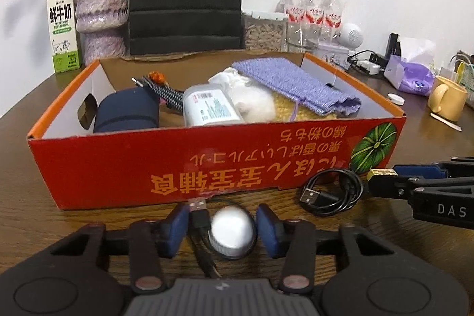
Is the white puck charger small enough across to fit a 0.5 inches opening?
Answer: no
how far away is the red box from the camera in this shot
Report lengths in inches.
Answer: 6.7
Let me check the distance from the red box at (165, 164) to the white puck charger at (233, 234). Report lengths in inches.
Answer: 2.6
